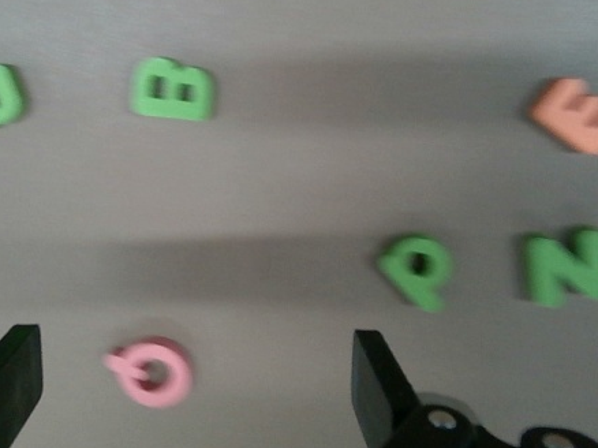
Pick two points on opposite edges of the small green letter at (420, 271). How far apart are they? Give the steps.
Real size ≈ 2.7 cm
Opposite edges: (401, 292), (444, 248)
Size in pixels = √((444 − 401)² + (292 − 248)²) = 62 px
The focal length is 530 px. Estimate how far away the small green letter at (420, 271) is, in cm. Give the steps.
Distance from the camera = focal length × real size / size in pixels = 530 × 2.7 / 62 = 23.1 cm
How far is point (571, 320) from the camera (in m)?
0.24
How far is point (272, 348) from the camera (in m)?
0.25
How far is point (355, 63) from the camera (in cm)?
22.2
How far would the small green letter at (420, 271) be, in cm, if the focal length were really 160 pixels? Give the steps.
Distance from the camera = focal length × real size / size in pixels = 160 × 2.7 / 62 = 7.0 cm
